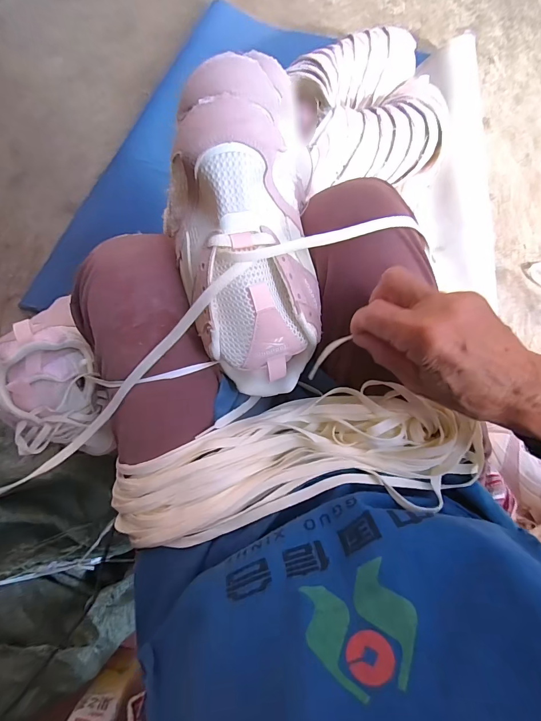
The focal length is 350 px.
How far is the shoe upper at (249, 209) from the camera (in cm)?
27.9
